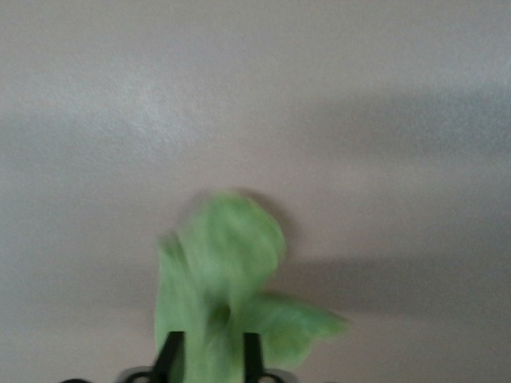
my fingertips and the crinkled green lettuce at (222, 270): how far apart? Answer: About 2.2 inches straight-line.
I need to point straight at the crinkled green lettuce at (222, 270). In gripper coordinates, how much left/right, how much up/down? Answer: You'd move 0.1 inches right and 1.3 inches up.
